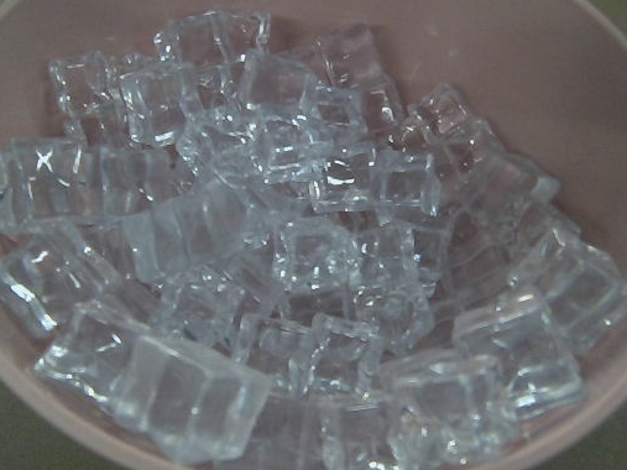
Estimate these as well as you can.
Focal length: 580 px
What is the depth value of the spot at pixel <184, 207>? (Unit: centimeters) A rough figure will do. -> The depth is 17 cm.
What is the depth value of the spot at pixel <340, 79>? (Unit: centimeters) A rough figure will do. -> The depth is 22 cm.
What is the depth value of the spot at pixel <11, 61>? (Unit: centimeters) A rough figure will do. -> The depth is 16 cm.
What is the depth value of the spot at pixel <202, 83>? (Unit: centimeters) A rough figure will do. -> The depth is 21 cm.
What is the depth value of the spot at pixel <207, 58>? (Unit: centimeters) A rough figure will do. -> The depth is 21 cm.
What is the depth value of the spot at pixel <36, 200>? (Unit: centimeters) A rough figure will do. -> The depth is 16 cm.
